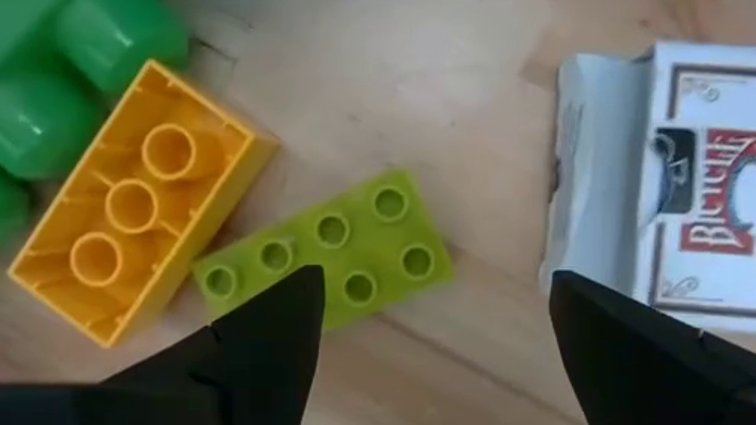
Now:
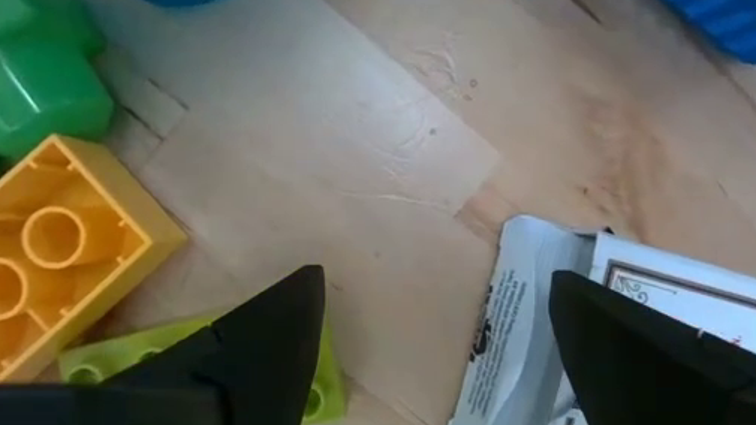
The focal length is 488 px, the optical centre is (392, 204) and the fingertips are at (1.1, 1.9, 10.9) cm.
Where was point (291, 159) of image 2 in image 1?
[355, 54]
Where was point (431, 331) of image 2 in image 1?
[511, 183]
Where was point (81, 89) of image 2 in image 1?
[160, 18]
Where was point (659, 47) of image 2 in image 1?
out of view
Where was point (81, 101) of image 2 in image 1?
[163, 29]
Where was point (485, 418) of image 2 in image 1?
[566, 238]
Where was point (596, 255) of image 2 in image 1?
[658, 62]
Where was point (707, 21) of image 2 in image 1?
out of view
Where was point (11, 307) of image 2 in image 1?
[147, 220]
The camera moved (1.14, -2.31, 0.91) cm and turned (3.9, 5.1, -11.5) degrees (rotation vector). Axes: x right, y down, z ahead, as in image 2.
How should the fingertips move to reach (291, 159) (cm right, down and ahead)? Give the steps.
Same point in image 1: (355, 54)
Lens distortion: small
With the camera's turn undone = (355, 54) rotated by (-3.9, -5.1, 11.5) degrees = (339, 80)
Disparity in y = 80 - 159 = -79 px
Pixels from centre = 80 - 204 = -124 px
Depth = (focal length × move down - pixels from centre × move ahead) / disparity = (488 × (-2.31) - (-124) × 0.91) / (-79) = (-1127.28 - (-112.84)) / (-79) = -1014.44 / (-79) = 12.8 cm
Right of the camera = (x - centre x) × depth / focal length = (291 - 392) × 12.8 / 488 = -2.6 cm
Down from the camera = (y - centre y) × depth / focal length = (159 - 204) × 12.8 / 488 = -1.2 cm
Offset = (right, down, depth) - fingertips = (-2.6, -1.2, 12.8) - (1.1, 1.9, 10.9) = (-3.7, -3.1, 1.9) cm
Is that point where the fingertips would close? no
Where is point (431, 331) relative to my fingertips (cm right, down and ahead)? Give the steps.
Same point in image 1: (511, 183)
Lens distortion: small
With the camera's turn undone = (511, 183) rotated by (-3.9, -5.1, 11.5) degrees = (465, 236)
Disparity in y = 236 - 331 = -95 px
Pixels from centre = 236 - 204 = 32 px
Depth = (focal length × move down - pixels from centre × move ahead) / disparity = (488 × (-2.31) - 32 × 0.91) / (-95) = (-1127.28 - 29.12) / (-95) = -1156.4 / (-95) = 12.2 cm
Right of the camera = (x - centre x) × depth / focal length = (431 - 392) × 12.2 / 488 = 1.0 cm
Down from the camera = (y - centre y) × depth / focal length = (331 - 204) × 12.2 / 488 = 3.2 cm
Offset = (right, down, depth) - fingertips = (1.0, 3.2, 12.2) - (1.1, 1.9, 10.9) = (-0.1, 1.3, 1.3) cm
Is that point where the fingertips would close? maybe
